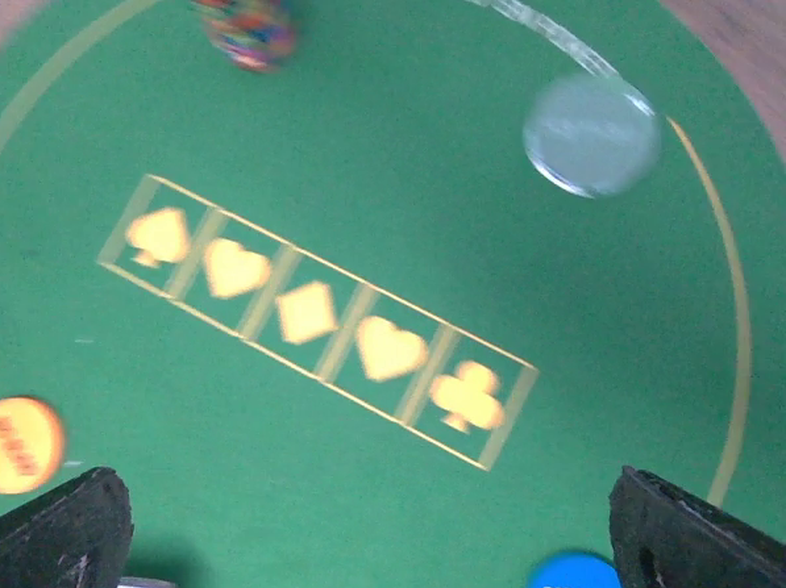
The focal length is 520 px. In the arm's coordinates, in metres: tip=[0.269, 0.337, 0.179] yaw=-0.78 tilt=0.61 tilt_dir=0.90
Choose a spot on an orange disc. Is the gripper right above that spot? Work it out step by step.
Orange disc: pixel (15, 440)
Going straight down, the gripper lands at: (394, 442)
Offset right in the picture ≈ -0.197 m
Offset up in the picture ≈ -0.002 m
Picture right, in the arm's axes = (cos(yaw), sin(yaw)) = (cos(-0.78), sin(-0.78)) = (0.711, -0.703)
Picture up, in the arm's axes = (-sin(yaw), cos(yaw)) = (0.703, 0.711)
Move = offset right · picture right + offset up · picture up = -0.197 · (0.711, -0.703) + (-0.002) · (0.703, 0.711) = (-0.141, 0.137) m
Goal = tip + move = (0.269, 0.337) + (-0.141, 0.137) = (0.128, 0.474) m
Length of the move = √((-0.141)² + 0.137²) = 0.197 m
Lined up (within 0.02 m)? 0.197 ≥ 0.02, so no
